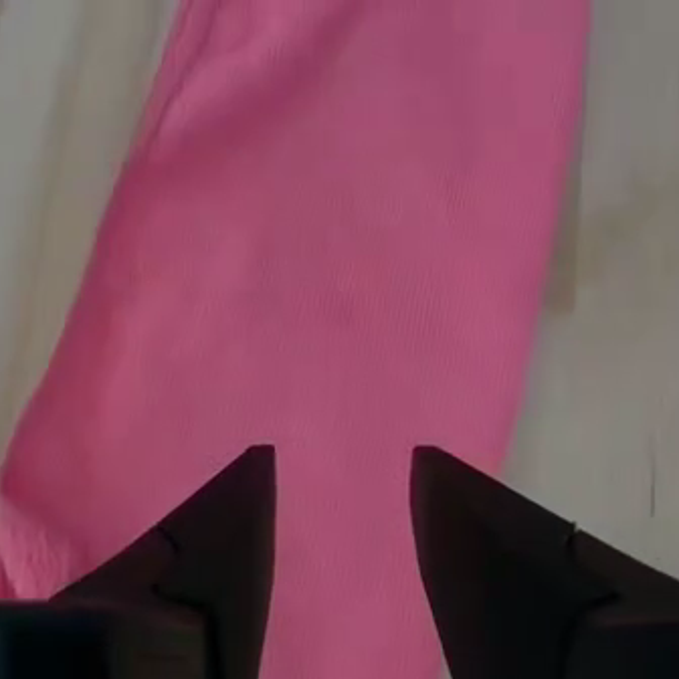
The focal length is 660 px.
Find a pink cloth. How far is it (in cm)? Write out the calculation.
Location: (306, 312)
Edge pixels: (92, 266), (521, 391)
Span in the image = sqrt((521 - 92)^2 + (391 - 266)^2) = 447 px
Physical span: about 14.1 cm
Distance = focal length * physical span / span in the image = 660 * 14.1 / 447 = 20.8 cm
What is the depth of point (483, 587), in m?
0.08
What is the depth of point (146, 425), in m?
0.19
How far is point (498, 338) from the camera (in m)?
0.21
